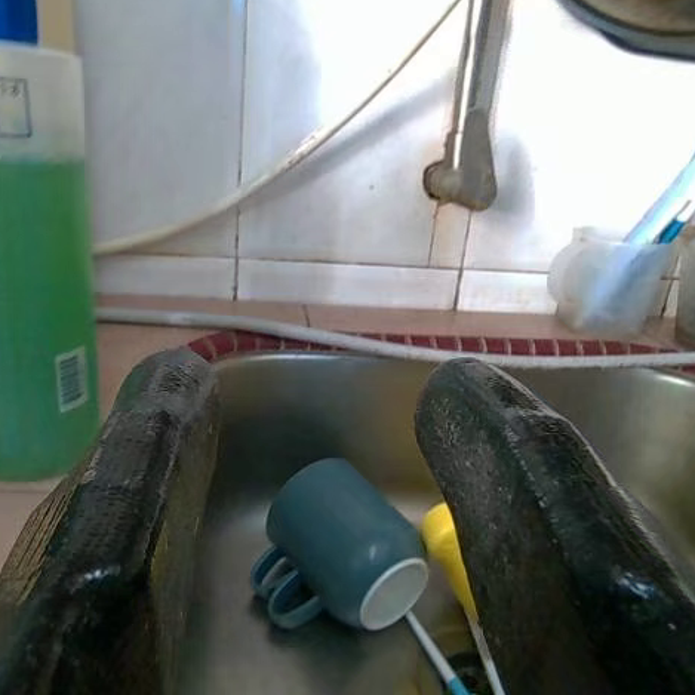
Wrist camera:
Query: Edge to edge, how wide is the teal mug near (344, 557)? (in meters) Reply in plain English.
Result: The breadth of the teal mug near (344, 557) is about 0.106 meters.
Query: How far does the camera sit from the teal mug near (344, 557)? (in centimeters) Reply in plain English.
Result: From where the picture was taken, the teal mug near (344, 557) is about 37.1 centimeters away.
